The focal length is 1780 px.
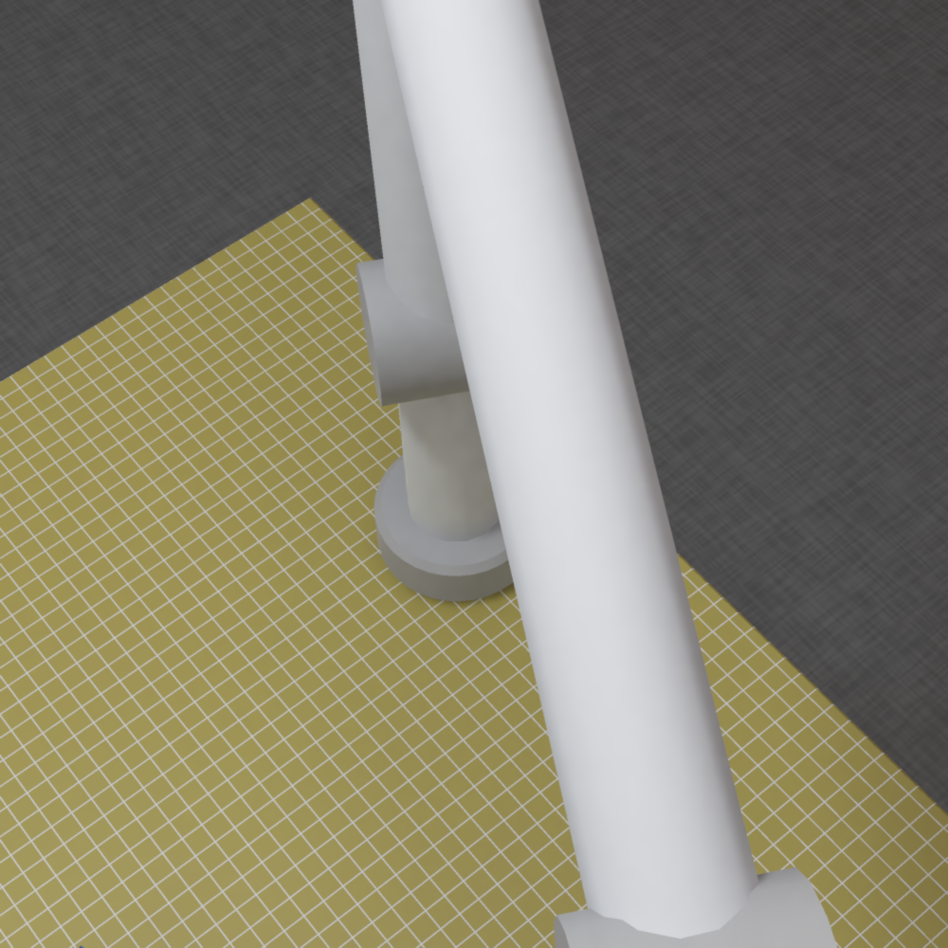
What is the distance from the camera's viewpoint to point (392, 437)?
40.75 inches

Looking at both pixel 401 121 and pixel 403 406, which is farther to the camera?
pixel 403 406

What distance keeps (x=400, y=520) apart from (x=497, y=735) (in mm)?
127

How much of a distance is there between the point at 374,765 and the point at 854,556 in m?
1.073

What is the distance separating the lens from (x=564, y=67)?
230.9 cm

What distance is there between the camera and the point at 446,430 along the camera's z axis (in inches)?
34.20

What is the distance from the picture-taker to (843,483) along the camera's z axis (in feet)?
6.373

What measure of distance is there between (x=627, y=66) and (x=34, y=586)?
4.964ft

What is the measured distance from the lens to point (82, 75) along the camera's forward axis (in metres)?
2.321

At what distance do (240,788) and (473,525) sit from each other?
18.2cm

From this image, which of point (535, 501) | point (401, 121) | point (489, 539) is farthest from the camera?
point (489, 539)

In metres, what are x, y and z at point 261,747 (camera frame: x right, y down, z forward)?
(-0.111, 0.142, 0.927)

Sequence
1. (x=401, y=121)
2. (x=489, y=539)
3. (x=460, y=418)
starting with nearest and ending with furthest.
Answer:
(x=401, y=121)
(x=460, y=418)
(x=489, y=539)

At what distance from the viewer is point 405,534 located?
0.957 meters

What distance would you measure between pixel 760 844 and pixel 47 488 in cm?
44.5

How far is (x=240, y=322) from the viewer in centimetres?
108.5

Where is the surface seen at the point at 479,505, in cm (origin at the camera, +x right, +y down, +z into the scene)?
(0.3, 1.7, 93.1)

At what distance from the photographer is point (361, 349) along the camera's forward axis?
1.072 metres

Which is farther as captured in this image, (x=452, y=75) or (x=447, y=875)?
(x=447, y=875)

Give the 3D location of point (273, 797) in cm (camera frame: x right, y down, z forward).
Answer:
(-10.2, 16.5, 91.2)

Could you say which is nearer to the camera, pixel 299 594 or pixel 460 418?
pixel 460 418

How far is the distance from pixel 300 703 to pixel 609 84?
1.508 metres

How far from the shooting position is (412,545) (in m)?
0.953
